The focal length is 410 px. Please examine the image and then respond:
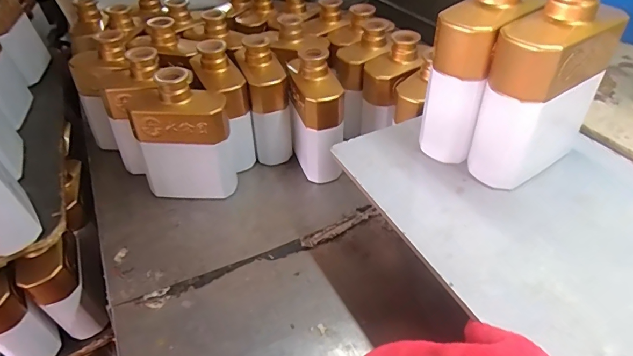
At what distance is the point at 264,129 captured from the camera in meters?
0.552

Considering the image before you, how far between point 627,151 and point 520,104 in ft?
0.528

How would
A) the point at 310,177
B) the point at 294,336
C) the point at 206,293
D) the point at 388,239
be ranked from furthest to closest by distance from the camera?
the point at 310,177 → the point at 388,239 → the point at 206,293 → the point at 294,336

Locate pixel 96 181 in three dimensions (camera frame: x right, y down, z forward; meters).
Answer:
(-0.310, 0.005, 0.582)

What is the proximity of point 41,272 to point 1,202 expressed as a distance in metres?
0.104

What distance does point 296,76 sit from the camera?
20.00 inches

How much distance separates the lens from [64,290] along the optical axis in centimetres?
51.2

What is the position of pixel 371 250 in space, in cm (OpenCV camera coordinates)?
(6.5, 8.6, 48.6)

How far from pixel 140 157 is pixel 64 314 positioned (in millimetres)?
225

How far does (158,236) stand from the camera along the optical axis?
501 mm

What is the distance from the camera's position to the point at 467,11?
342mm

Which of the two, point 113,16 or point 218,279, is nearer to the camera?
point 218,279

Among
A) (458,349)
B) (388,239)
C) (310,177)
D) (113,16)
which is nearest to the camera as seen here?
(458,349)

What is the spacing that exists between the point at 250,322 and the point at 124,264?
0.169m

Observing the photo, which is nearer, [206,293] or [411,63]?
[206,293]

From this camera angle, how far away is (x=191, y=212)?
53.5 cm

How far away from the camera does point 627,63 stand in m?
0.513

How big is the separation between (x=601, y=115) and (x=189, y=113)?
1.458ft

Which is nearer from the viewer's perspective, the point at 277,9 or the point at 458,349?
the point at 458,349

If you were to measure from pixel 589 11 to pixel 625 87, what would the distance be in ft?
0.773

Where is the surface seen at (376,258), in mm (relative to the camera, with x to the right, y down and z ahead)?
(71, 95, 483)

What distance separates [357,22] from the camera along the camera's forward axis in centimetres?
58.6

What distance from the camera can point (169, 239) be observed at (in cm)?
49.9
